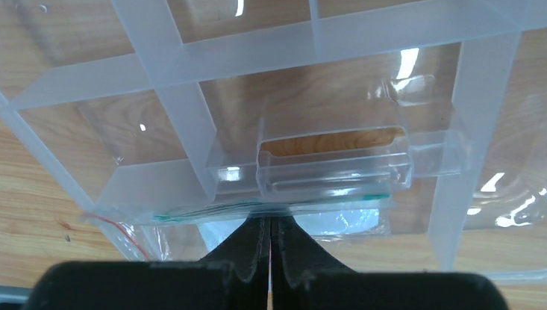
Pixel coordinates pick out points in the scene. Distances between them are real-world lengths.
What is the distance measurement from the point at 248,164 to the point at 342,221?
0.054 meters

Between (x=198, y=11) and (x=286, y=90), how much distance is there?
3.9cm

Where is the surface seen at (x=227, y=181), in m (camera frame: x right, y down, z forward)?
(-0.019, 0.011, 0.131)

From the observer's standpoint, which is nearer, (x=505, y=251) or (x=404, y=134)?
(x=404, y=134)

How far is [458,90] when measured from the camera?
4.40 inches

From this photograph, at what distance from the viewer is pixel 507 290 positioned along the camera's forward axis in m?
0.194

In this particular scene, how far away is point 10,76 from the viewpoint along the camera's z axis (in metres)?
0.122

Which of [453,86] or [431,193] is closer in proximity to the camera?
[453,86]

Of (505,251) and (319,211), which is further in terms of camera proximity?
(505,251)

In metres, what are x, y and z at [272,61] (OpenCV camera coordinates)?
(0.000, -0.028, 0.098)

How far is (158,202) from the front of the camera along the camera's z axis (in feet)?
0.446

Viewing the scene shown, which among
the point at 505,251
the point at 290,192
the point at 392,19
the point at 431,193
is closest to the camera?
the point at 392,19

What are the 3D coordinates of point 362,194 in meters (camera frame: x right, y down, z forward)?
(0.034, 0.015, 0.123)

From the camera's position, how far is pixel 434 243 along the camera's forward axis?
167mm

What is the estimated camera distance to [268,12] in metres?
0.101

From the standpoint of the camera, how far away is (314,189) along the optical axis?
0.122 meters

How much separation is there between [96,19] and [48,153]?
0.071m

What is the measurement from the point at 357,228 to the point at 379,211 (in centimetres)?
1.4

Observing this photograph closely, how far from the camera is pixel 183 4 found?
0.331 feet

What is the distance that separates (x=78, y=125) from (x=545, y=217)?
215 mm

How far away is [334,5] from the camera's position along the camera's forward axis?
0.322 feet

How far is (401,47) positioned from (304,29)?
29 millimetres

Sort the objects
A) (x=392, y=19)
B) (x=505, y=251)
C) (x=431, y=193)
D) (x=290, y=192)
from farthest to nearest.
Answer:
(x=505, y=251) → (x=431, y=193) → (x=290, y=192) → (x=392, y=19)
